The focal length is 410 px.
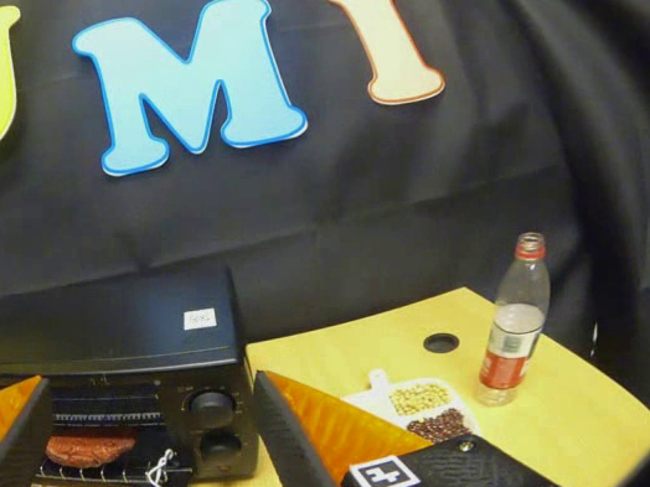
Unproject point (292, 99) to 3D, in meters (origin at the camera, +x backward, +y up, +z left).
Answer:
(-0.593, 0.252, 0.038)

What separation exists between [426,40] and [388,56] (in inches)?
4.19

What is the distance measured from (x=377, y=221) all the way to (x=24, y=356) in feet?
1.816

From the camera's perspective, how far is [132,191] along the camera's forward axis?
1.765ft

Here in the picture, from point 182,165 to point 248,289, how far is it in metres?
0.242

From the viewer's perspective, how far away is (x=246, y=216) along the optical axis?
600mm

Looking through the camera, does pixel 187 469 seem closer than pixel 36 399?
No

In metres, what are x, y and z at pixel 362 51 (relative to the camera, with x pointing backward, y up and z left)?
(-0.620, 0.359, -0.097)

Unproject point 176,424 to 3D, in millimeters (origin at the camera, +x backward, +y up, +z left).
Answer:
(-291, -177, 108)

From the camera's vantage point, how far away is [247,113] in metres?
0.573

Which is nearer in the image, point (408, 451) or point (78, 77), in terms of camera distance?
point (408, 451)

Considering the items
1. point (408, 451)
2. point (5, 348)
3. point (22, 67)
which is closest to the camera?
point (408, 451)

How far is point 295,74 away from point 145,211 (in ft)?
1.132

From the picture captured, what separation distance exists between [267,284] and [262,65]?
1.289 feet

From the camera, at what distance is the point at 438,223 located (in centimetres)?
70.8

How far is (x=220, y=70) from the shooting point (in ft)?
1.798

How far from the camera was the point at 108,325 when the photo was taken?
0.328m

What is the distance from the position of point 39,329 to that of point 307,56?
1.935ft

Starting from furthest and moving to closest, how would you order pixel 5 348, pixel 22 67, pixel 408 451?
pixel 22 67 > pixel 5 348 > pixel 408 451

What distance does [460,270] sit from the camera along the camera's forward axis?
2.433ft

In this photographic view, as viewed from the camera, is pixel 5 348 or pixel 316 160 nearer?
pixel 5 348

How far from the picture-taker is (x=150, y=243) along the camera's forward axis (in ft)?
1.842

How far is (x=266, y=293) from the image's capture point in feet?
2.070
